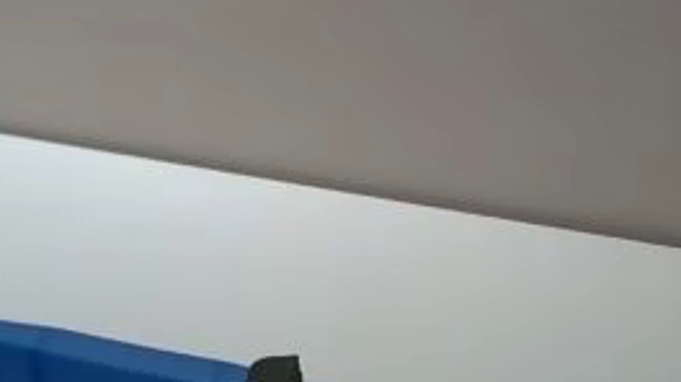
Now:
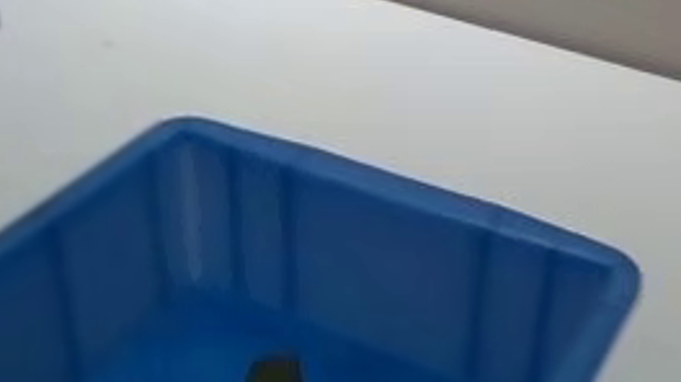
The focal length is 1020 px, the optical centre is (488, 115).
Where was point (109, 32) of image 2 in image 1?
out of view
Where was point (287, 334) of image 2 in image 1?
out of view
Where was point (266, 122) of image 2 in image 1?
[59, 302]
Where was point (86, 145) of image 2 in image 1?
out of view
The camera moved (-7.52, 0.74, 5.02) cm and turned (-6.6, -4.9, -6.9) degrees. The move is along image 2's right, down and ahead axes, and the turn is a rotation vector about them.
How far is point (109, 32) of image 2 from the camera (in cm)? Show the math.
Same point in image 1: out of view, so can't triangulate
Estimated depth ≈ 57.1 cm
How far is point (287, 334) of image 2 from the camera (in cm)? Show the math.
Same point in image 1: out of view, so can't triangulate
Estimated depth ≈ 37.1 cm
